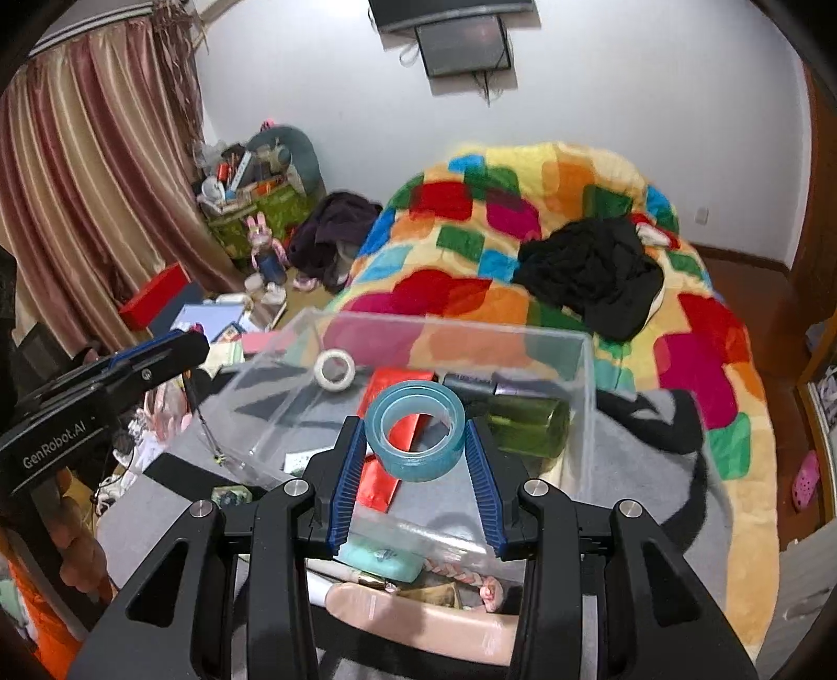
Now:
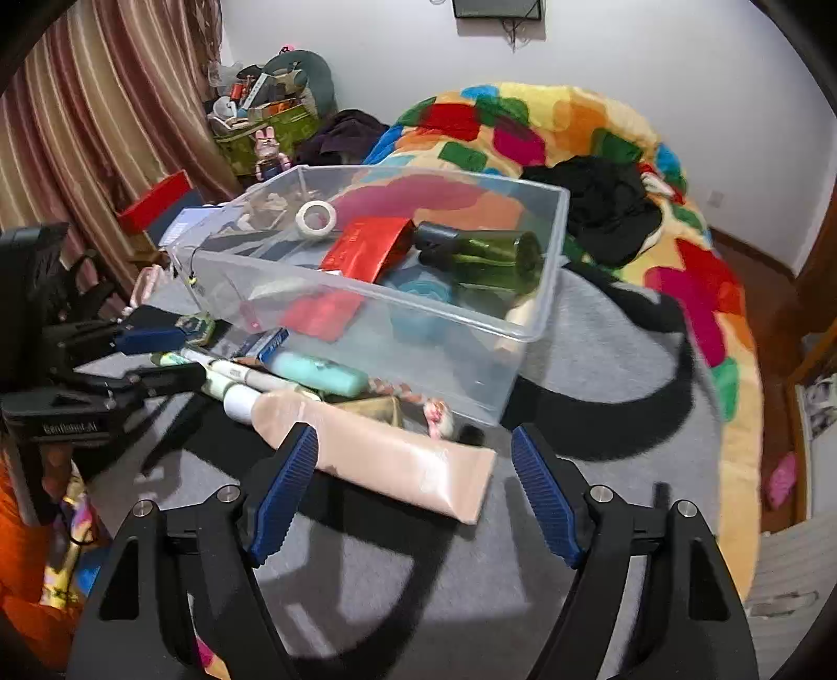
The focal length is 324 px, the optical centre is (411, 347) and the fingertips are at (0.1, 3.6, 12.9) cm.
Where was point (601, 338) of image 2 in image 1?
[624, 475]
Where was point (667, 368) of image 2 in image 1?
[683, 489]
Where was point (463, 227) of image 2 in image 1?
[487, 374]
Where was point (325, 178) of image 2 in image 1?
[337, 322]
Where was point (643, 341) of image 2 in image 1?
[661, 469]
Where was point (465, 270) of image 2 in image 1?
[497, 432]
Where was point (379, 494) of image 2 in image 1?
[449, 657]
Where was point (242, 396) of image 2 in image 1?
[313, 586]
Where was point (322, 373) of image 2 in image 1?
[382, 564]
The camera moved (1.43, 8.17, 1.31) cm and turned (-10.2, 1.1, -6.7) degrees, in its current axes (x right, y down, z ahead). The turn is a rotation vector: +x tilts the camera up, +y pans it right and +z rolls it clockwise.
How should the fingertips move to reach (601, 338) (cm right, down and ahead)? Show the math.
In image 1: (624, 475)
Lens distortion: too large to triangulate
Estimated depth ≈ 18.7 cm
Right of the camera ≈ 12.5 cm
Down from the camera ≈ -0.6 cm
Offset = (right, down, depth) − fingertips = (12.5, -0.6, 18.7) − (0.1, 3.6, 12.9) = (12.4, -4.2, 5.8) cm
Between the fingers? no
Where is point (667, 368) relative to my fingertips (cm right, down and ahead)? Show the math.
In image 1: (683, 489)
Lens distortion: too large to triangulate
Estimated depth ≈ 16.4 cm
Right of the camera ≈ 16.9 cm
Down from the camera ≈ 1.4 cm
Offset = (right, down, depth) − fingertips = (16.9, 1.4, 16.4) − (0.1, 3.6, 12.9) = (16.8, -2.2, 3.5) cm
Between the fingers? no
